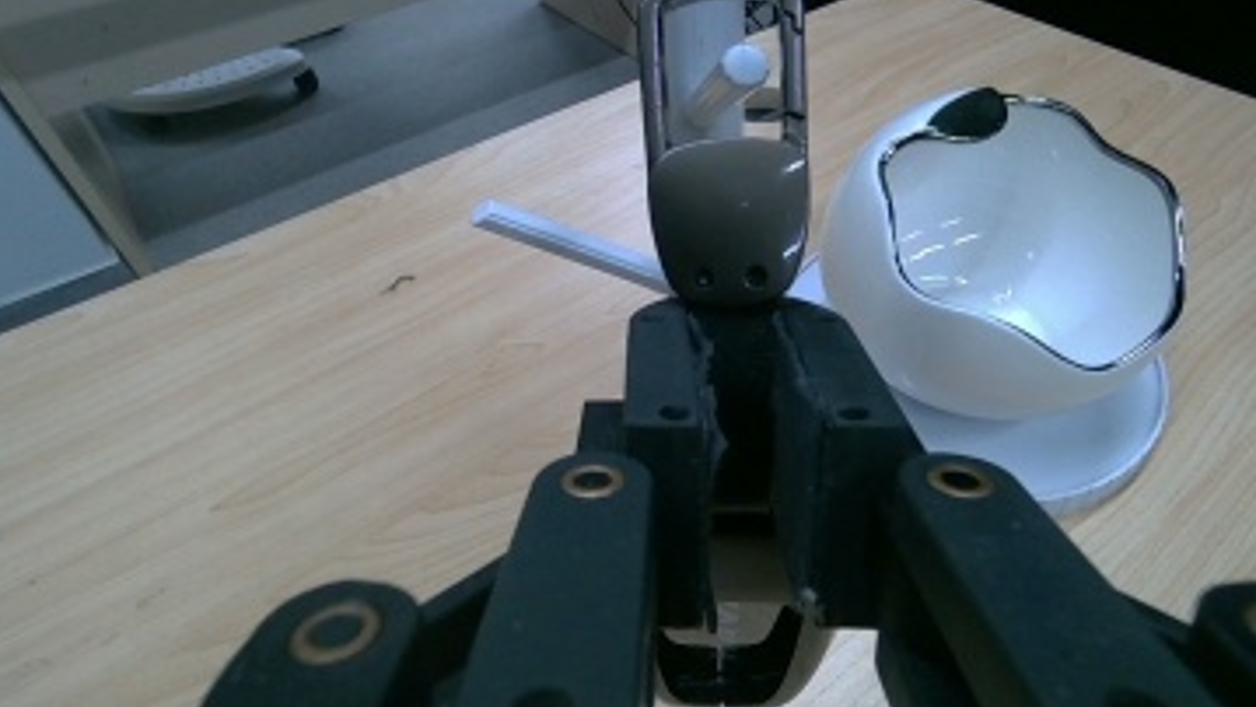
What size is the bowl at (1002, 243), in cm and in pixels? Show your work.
Actual size ≈ 12.0 cm
Opposite edges: (857, 156), (1142, 364)
Size in pixels = sqrt((1142 - 857)^2 + (364 - 156)^2) = 353 px
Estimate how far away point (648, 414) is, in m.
0.081
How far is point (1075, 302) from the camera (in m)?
0.322
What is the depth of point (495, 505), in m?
0.306
